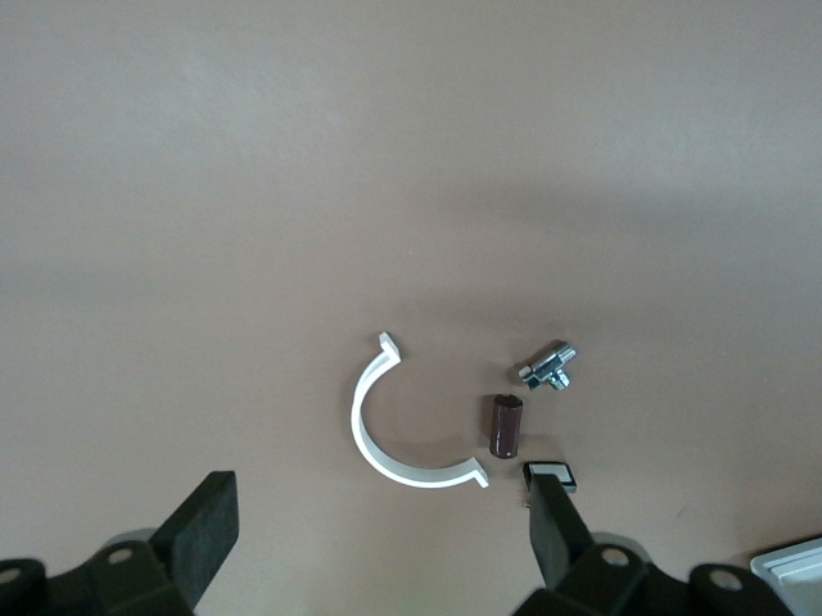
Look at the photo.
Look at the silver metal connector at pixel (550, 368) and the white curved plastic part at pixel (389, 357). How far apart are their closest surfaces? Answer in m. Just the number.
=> 0.09
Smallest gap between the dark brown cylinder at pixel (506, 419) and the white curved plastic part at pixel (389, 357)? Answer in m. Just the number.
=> 0.02
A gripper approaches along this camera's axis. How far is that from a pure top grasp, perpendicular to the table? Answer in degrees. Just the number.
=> 18
